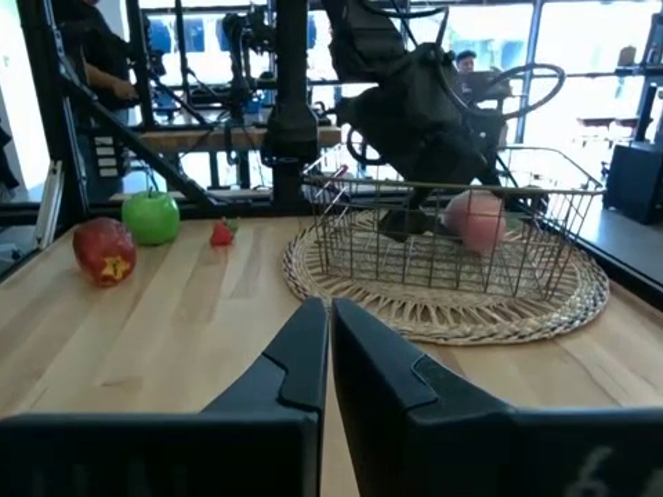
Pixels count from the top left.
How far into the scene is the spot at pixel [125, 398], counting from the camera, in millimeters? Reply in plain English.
About 333 millimeters from the camera.
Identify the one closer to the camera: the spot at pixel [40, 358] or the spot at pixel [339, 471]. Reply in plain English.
The spot at pixel [339, 471], by the look of it.
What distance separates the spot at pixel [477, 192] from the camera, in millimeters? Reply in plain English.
531 millimeters or so.
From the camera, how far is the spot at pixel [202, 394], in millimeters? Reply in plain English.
The spot at pixel [202, 394] sits about 341 millimeters away.
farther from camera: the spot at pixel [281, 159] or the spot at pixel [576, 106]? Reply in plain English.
The spot at pixel [576, 106] sits farther back.
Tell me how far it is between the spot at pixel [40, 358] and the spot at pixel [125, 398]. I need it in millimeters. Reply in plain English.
Close to 110 millimeters.
